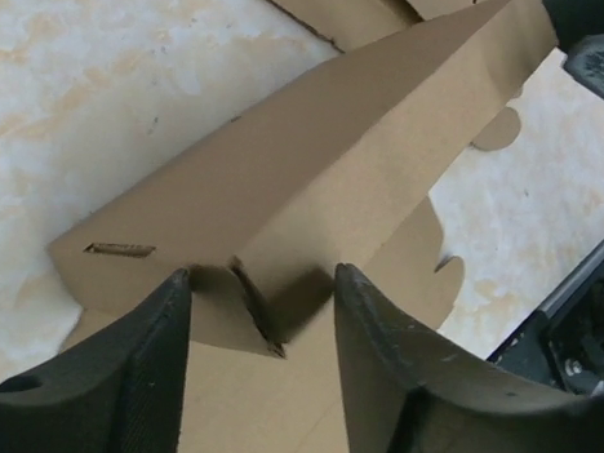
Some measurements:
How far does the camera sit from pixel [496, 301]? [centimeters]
43.2 centimeters.
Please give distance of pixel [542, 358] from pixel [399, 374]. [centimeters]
42.3 centimeters.
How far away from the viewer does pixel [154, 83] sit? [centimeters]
27.6 centimeters.
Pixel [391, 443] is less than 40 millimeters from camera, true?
No.
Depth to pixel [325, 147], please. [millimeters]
178 millimeters.
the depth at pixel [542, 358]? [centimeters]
45.7 centimeters.
